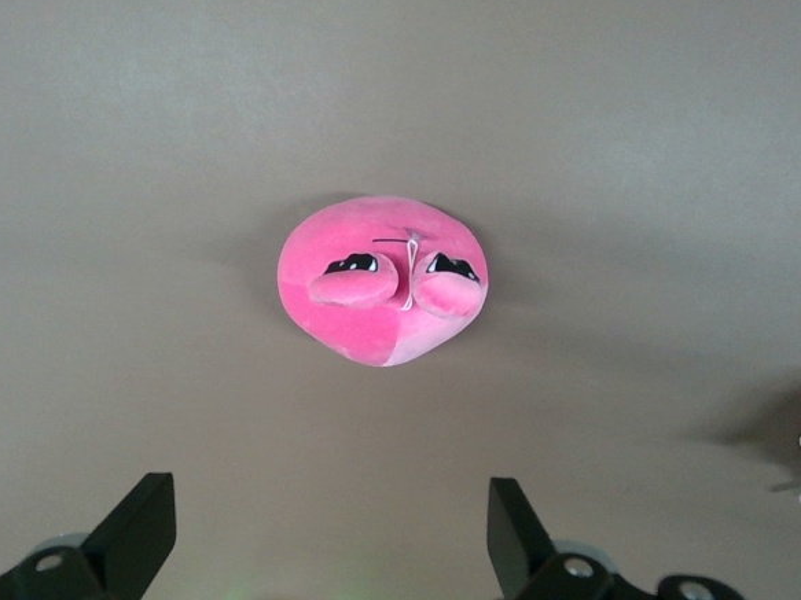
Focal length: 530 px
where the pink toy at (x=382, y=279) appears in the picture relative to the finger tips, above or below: above
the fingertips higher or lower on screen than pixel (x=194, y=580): higher
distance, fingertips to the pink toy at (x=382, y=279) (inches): 8.3
